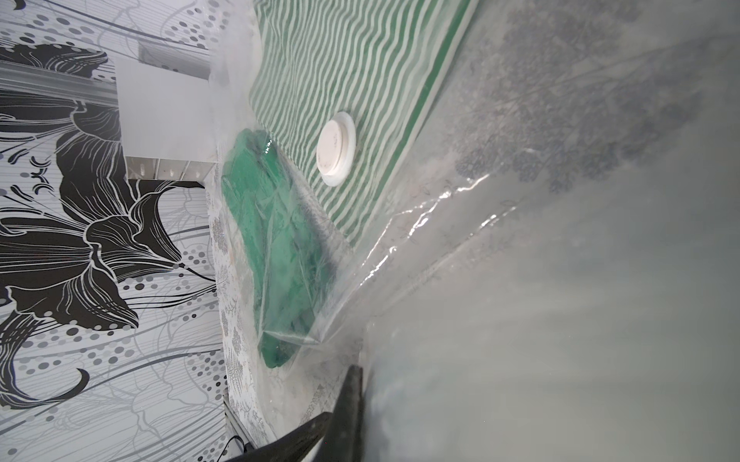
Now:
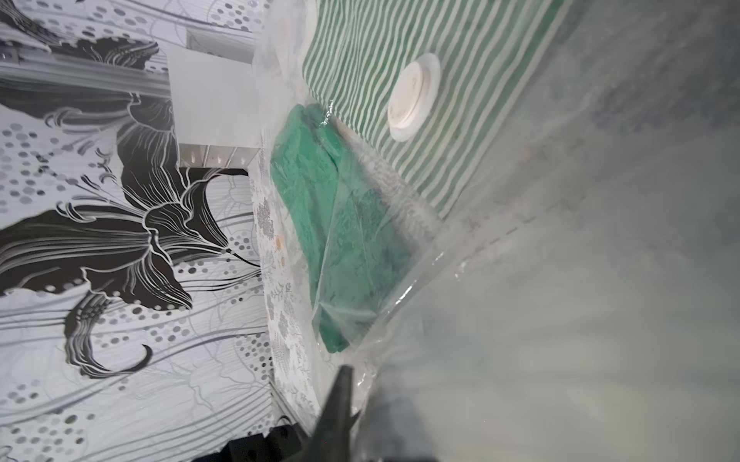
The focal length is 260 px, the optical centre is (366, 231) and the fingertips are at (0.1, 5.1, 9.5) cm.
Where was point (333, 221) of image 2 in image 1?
[275, 241]
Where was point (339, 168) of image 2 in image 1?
[279, 194]
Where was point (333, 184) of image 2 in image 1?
[275, 209]
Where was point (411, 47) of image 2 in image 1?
[334, 101]
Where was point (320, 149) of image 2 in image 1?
[263, 174]
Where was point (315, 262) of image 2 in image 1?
[260, 279]
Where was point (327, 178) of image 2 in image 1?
[270, 201]
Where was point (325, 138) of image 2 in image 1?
[267, 165]
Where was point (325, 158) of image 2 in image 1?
[268, 183]
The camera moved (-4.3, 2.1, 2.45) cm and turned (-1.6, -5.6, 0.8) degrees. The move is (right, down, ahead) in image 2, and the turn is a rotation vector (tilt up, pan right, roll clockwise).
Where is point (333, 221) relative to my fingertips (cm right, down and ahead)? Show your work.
Match in image 1: (275, 241)
Lens distortion: small
Without the rotation = (275, 241) rotated by (1.6, 5.6, -0.8) degrees = (303, 235)
Disparity in x = 303 - 333 = -30 px
Pixels from centre = 303 - 366 = -63 px
Depth = (focal length · move right - pixels from centre · move ahead) / disparity = (260 · (-4.3) - (-63) · 2.45) / (-30) = (-1118 - (-154.35)) / (-30) = -963.65 / (-30) = 32.1 cm
Right of the camera = (x - centre x) · depth / focal length = (333 - 366) · 32.1 / 260 = -4.1 cm
Down from the camera = (y - centre y) · depth / focal length = (221 - 231) · 32.1 / 260 = -1.2 cm
Offset = (right, down, depth) - fingertips = (-4.1, -1.2, 32.1) - (0.1, 5.1, 9.5) = (-4.2, -6.3, 22.6) cm
Between the fingers? no
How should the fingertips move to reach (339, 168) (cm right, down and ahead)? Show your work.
Match in image 1: (279, 194)
Lens distortion: small
Without the rotation = (279, 194) rotated by (1.6, 5.6, -0.8) degrees = (306, 189)
Disparity in x = 306 - 339 = -33 px
Pixels from centre = 306 - 366 = -60 px
Depth = (focal length · move right - pixels from centre · move ahead) / disparity = (260 · (-4.3) - (-60) · 2.45) / (-33) = (-1118 - (-147)) / (-33) = -971 / (-33) = 29.4 cm
Right of the camera ≈ -3.1 cm
Down from the camera ≈ -6.6 cm
Offset = (right, down, depth) - fingertips = (-3.1, -6.6, 29.4) - (0.1, 5.1, 9.5) = (-3.2, -11.7, 19.9) cm
Between the fingers? no
